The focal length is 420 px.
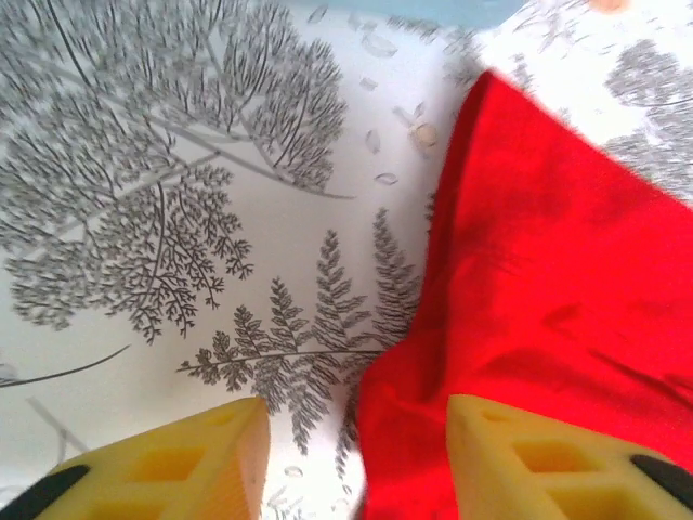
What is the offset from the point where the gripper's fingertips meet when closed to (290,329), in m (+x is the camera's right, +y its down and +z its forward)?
(-0.018, -0.015, 0.023)

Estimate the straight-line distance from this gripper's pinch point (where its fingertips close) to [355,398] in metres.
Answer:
0.028

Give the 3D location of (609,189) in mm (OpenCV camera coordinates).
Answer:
(97, -27, 156)

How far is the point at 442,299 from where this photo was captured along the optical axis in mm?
128

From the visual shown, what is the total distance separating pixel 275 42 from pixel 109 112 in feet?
0.163

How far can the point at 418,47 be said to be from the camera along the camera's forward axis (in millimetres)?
139

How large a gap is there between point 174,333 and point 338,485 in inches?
2.42

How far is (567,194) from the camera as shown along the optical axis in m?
0.148

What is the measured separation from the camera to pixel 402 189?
5.21 inches

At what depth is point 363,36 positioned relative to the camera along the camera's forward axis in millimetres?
132

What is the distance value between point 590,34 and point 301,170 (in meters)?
0.137

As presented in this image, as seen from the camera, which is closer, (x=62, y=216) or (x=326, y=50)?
(x=62, y=216)

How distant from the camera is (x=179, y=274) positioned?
0.108 meters

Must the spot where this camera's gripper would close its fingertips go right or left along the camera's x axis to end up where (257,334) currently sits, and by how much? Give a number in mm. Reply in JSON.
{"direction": "left", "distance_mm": 27}

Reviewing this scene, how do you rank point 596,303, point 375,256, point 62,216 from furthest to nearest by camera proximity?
point 596,303 > point 375,256 > point 62,216

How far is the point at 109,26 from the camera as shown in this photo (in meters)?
0.107

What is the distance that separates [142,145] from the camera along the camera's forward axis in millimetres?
108

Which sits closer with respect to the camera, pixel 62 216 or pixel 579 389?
pixel 62 216

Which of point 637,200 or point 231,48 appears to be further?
point 637,200

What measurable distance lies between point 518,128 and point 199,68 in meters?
0.104

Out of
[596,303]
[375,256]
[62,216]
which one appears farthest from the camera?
[596,303]

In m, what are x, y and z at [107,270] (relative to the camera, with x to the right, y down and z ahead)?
(-0.059, 0.002, 0.102)

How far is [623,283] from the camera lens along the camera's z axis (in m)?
0.155

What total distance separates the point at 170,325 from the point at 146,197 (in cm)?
3.3

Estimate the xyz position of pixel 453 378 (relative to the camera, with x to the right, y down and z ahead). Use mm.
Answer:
(30, 34, 123)

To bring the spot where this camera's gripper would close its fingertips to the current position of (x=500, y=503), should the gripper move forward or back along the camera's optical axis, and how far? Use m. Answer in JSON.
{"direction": "back", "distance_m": 0.031}

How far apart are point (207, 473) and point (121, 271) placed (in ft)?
0.202
